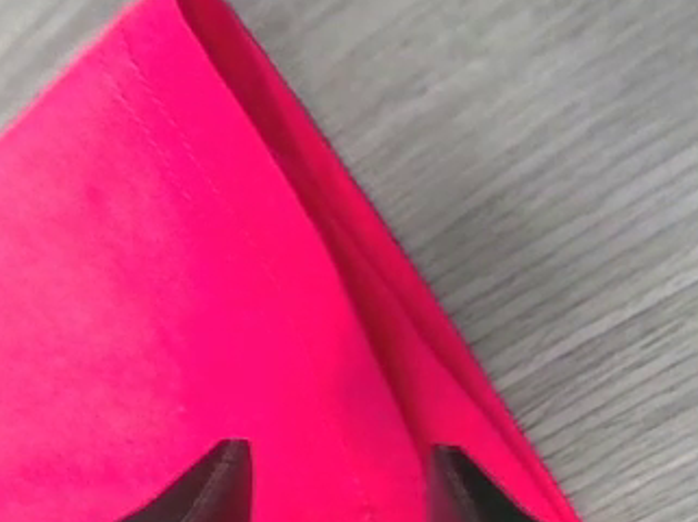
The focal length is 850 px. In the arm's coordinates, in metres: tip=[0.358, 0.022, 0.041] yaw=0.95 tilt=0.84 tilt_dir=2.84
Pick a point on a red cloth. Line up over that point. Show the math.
Red cloth: at (157, 275)
Where the gripper would land: (378, 445)
Gap right in the picture ≈ -0.048 m
Gap up in the picture ≈ 0.034 m
Picture right, in the arm's axes = (cos(yaw), sin(yaw)) = (cos(0.95), sin(0.95)) = (0.582, 0.813)
Picture up, in the arm's axes = (-sin(yaw), cos(yaw)) = (-0.813, 0.582)
Move = gap right × picture right + gap up × picture up = -0.048 × (0.582, 0.813) + 0.034 × (-0.813, 0.582) = (-0.056, -0.019) m
New position = tip + move = (0.358, 0.022) + (-0.056, -0.019) = (0.302, 0.003) m
Length of the move = √((-0.056)² + (-0.019)²) = 0.059 m
Lined up to begin with (within 0.02 m)? 0.059 ≥ 0.02, so no
